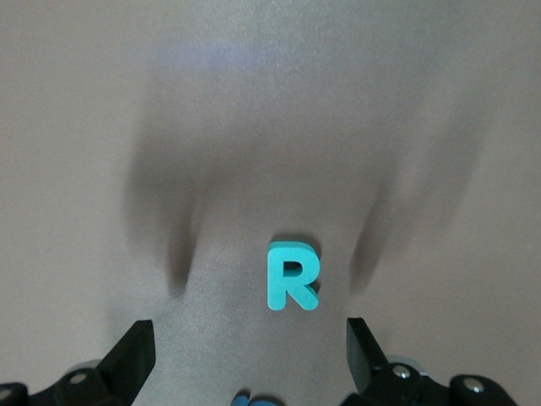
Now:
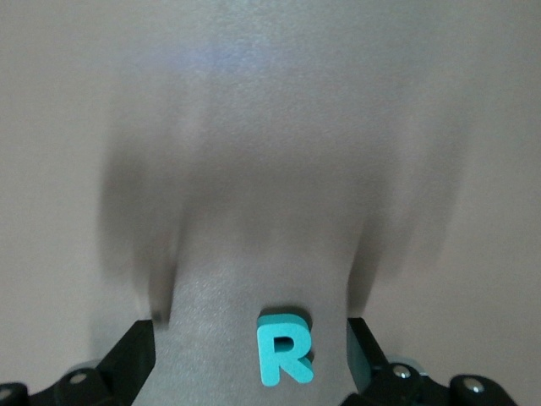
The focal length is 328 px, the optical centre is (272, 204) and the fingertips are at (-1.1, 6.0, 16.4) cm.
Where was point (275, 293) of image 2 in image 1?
[289, 219]
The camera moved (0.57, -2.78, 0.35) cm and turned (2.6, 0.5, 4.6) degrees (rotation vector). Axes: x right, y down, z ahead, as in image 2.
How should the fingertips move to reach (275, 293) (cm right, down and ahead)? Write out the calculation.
Same point in image 1: (289, 219)
Lens distortion: small
With the camera's turn undone = (289, 219) rotated by (-2.6, -0.5, -4.6) degrees = (288, 233)
Shift in y = 233 - 293 = -60 px
Pixels from centre = 233 - 204 = 29 px
Depth = (focal length * move down - pixels from centre * move ahead) / shift = (328 * (-2.78) - 29 * 0.35) / (-60) = (-911.84 - 10.15) / (-60) = -921.99 / (-60) = 15.4 cm
Right of the camera = (x - centre x) * depth / focal length = (275 - 272) * 15.4 / 328 = 0.1 cm
Down from the camera = (y - centre y) * depth / focal length = (293 - 204) * 15.4 / 328 = 4.2 cm
From the fingertips = (right, down, depth) - fingertips = (0.1, 4.2, 15.4) - (-1.1, 6.0, 16.4) = (1.2, -1.8, -1.0) cm
Between the fingers? no
